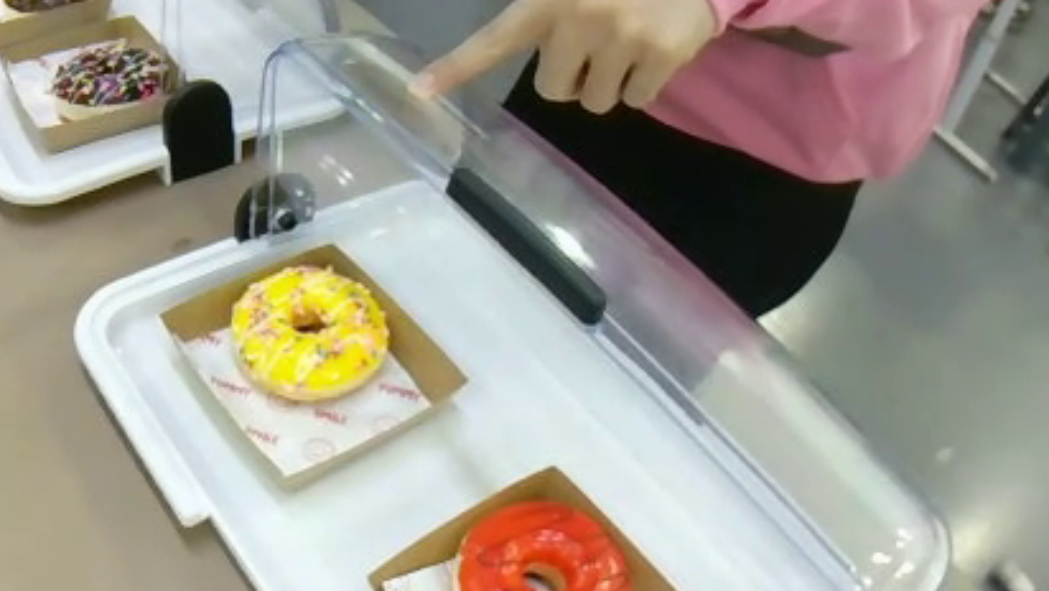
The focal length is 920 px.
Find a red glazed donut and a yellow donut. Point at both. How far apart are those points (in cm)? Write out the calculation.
Red glazed donut: at (541, 582), depth ≈ 47.1 cm
Yellow donut: at (309, 327), depth ≈ 55.2 cm
Difference in the image plane ≈ 19.2 cm
Depth difference = 55.2 - 47.1 = 8.1 cm
Total distance = sqrt(difference in the image plane^2 + depth difference^2) = sqrt(19.2^2 + 8.1^2) = 20.8 cm
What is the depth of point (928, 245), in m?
2.426
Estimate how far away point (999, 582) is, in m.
1.714
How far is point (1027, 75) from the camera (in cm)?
340.8
